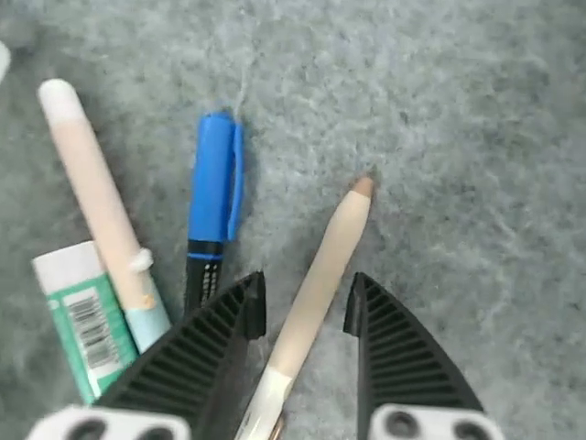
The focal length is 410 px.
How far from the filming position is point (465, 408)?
0.08m

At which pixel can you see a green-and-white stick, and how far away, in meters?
[79,313], 0.134 meters

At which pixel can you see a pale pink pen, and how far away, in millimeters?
(92,182), 140 millimeters

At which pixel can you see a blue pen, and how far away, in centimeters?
(216, 196), 13.6 centimeters

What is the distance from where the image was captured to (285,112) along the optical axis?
14.0 cm

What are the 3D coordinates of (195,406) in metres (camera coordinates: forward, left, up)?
(0.082, 0.021, -0.037)

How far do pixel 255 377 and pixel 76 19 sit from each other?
0.474ft

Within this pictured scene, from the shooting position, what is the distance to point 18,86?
152mm

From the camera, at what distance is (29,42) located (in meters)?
0.15

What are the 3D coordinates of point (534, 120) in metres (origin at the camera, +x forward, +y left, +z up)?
(0.131, -0.074, 0.032)

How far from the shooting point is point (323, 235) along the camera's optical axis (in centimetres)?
14.0

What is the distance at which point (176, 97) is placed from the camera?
14.6 centimetres

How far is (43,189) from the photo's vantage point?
5.90 inches

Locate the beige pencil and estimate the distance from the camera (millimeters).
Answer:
(320,266), 139 millimeters

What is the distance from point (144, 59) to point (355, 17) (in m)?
0.07

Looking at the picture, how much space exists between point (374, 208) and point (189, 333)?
0.232 ft

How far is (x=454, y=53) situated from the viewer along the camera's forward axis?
0.13 metres

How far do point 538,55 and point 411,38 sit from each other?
0.04 m
